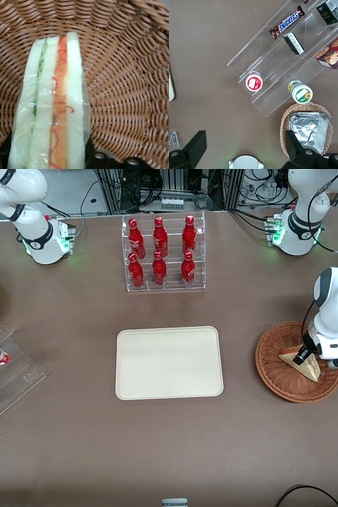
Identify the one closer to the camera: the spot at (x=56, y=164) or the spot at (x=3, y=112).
The spot at (x=56, y=164)
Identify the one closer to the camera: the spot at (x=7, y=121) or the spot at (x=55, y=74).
The spot at (x=55, y=74)
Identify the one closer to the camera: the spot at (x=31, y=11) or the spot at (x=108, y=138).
The spot at (x=31, y=11)
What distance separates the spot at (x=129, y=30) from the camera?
Around 7.7 inches
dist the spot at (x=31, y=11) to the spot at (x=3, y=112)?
Around 4.6 inches
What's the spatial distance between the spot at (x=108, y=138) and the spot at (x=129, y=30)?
Around 5.0 inches
